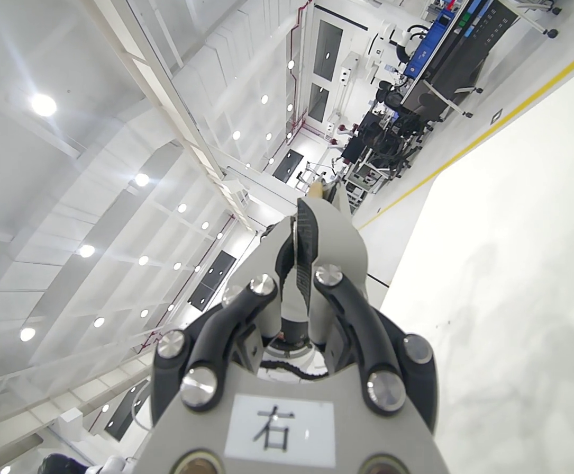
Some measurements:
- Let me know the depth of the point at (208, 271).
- about 22.3 feet
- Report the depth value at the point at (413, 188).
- about 11.1 feet
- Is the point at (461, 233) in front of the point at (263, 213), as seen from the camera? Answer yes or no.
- yes
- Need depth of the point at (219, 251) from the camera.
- about 22.4 feet
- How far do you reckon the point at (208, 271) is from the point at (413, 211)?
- about 17.6 feet
